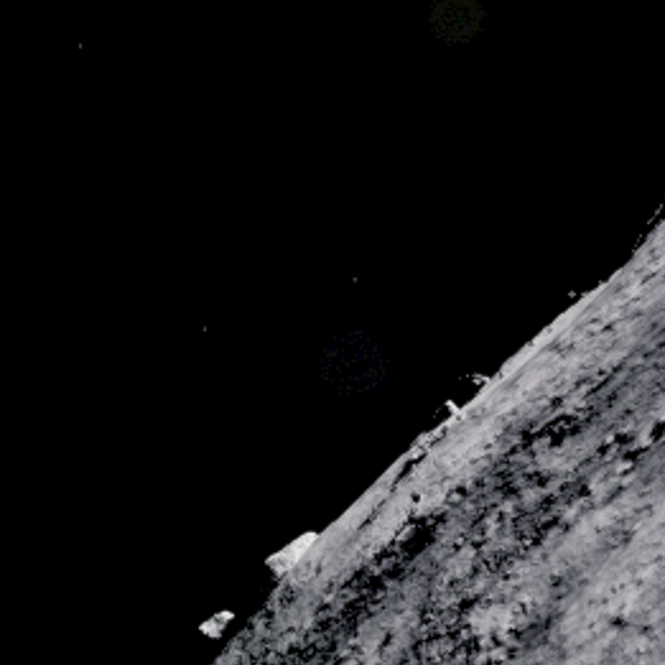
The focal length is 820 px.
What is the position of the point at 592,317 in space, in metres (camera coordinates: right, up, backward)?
(13.56, 0.92, -41.61)

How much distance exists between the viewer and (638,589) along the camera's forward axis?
41.8 ft

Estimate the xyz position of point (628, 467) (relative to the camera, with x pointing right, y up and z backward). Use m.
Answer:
(7.00, -3.03, -19.47)

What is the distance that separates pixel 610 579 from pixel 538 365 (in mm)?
32209

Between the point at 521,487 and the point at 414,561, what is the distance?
8.84m

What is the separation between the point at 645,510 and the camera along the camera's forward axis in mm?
15973

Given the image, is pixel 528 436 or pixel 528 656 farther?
pixel 528 436

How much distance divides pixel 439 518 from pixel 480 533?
885cm

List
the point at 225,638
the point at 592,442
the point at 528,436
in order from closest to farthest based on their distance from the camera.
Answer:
the point at 592,442 → the point at 528,436 → the point at 225,638

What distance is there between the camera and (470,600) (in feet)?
79.5

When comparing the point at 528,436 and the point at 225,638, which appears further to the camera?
the point at 225,638

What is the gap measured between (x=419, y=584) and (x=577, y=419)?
333 inches

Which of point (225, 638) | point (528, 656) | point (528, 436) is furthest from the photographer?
point (225, 638)

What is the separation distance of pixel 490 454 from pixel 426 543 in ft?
15.8

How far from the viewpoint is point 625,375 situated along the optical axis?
26.4 meters

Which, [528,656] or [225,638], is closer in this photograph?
[528,656]

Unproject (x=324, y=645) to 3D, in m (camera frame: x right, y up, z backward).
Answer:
(0.01, -13.52, -40.49)

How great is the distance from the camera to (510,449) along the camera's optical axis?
34.1 meters

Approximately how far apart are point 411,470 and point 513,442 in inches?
892

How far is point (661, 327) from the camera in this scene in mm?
26656

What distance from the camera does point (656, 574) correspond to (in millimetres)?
12409

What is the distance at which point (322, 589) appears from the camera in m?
51.2

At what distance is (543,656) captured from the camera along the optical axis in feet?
52.7
